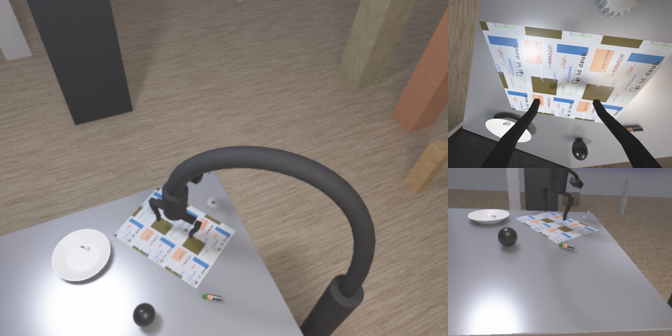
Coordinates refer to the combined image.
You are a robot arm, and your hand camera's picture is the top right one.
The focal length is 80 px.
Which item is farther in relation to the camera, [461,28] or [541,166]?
[461,28]

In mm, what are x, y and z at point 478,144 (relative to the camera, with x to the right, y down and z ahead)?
(-382, 286, 366)

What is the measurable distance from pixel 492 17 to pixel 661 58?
10.43 inches

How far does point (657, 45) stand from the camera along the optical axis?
0.113m

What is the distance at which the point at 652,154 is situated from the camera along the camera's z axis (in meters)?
0.307

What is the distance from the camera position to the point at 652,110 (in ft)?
0.600

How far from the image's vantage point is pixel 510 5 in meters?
0.107

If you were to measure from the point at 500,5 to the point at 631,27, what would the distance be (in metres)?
0.181

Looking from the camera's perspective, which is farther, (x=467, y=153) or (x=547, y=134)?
(x=467, y=153)

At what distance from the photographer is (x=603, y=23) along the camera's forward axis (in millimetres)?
107

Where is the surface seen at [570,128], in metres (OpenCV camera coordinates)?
(0.035, 0.152, 0.264)

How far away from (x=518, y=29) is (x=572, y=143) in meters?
0.404

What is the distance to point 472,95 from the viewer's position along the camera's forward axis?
0.221 m

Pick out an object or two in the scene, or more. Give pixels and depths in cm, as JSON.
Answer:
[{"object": "ball", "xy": [579, 150], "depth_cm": 25.7}, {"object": "plate", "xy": [502, 129], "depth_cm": 30.1}, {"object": "bolt", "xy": [506, 123], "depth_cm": 26.5}, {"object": "battery", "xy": [634, 129], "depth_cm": 21.2}]

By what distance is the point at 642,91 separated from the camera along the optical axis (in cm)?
15.8

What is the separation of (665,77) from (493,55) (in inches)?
12.44

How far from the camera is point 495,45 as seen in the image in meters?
0.137

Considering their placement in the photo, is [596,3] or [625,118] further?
[625,118]
